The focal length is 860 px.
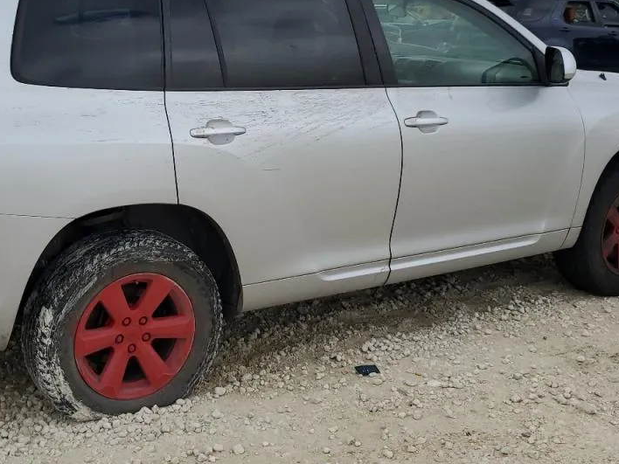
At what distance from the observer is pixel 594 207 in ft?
15.1

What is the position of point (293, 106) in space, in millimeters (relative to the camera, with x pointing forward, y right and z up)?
(3438, -65, 505)

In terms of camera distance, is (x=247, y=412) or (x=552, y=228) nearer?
(x=247, y=412)

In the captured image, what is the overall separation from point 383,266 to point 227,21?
4.18 feet

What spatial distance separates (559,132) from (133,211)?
86.7 inches

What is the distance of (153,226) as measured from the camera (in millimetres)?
3330

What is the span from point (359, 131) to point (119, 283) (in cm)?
118

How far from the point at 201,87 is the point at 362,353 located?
59.4 inches

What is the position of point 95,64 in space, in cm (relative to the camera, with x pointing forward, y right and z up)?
(306, -78, 61)

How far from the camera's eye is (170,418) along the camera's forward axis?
3309 millimetres

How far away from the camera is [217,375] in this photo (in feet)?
12.3

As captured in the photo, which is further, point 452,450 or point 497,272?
point 497,272

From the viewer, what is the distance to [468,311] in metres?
4.61

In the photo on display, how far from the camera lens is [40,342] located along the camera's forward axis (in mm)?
3038

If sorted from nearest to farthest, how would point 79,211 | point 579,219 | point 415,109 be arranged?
point 79,211, point 415,109, point 579,219

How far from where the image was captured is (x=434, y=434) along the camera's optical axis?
337cm

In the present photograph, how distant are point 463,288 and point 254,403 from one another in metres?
1.80

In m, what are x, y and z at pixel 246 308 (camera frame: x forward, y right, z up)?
(3.53, -0.26, -0.31)

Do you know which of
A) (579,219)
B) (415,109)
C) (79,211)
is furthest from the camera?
(579,219)

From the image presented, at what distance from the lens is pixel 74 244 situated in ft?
10.2

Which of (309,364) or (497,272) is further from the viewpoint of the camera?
(497,272)

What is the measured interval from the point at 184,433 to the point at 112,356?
1.28ft

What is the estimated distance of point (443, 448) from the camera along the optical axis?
3276 millimetres
